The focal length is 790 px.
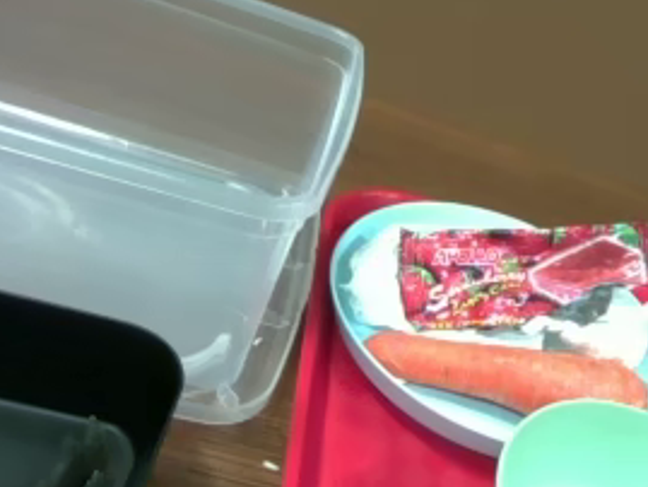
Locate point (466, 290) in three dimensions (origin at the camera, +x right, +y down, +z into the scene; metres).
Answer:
(0.070, 0.023, 0.378)

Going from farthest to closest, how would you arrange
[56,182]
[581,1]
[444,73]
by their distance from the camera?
[444,73] → [581,1] → [56,182]

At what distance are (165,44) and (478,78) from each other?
0.853 feet

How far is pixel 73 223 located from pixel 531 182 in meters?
0.38

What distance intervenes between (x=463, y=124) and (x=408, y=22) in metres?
0.09

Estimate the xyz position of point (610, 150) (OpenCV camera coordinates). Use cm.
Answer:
(23.1, -7.5, 60.1)

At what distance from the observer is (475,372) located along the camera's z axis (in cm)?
34.4

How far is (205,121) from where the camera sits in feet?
1.44

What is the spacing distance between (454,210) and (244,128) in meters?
0.13

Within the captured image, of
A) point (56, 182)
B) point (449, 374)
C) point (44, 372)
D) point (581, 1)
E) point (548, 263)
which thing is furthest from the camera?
point (581, 1)

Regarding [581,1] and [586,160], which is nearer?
[581,1]

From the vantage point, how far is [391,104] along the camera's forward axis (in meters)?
0.61

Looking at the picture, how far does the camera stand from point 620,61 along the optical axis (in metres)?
0.56

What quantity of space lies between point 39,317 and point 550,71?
420mm

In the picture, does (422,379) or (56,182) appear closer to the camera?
(56,182)

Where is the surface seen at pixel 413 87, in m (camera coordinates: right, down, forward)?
(0.070, -0.120, 0.601)

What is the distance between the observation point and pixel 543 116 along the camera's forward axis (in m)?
0.59

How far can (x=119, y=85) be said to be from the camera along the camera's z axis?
0.43 metres

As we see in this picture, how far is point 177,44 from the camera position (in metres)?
0.42

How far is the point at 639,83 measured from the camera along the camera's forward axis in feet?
1.86

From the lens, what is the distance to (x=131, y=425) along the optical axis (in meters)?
0.30

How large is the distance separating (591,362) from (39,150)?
238mm

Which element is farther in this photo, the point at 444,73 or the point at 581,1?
the point at 444,73
